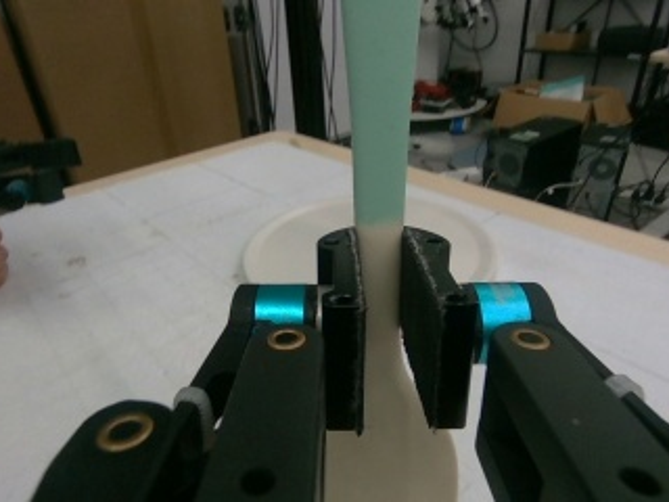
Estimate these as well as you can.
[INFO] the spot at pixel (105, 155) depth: 1.82 metres
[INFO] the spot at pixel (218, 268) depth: 0.39 metres
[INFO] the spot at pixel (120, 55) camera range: 1.74 metres
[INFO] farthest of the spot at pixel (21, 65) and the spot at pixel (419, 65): the spot at pixel (419, 65)
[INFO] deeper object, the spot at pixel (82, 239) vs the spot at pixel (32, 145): the spot at pixel (82, 239)
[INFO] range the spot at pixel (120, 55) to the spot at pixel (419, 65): 1.96 metres
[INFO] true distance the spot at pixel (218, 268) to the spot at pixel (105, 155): 1.70 metres
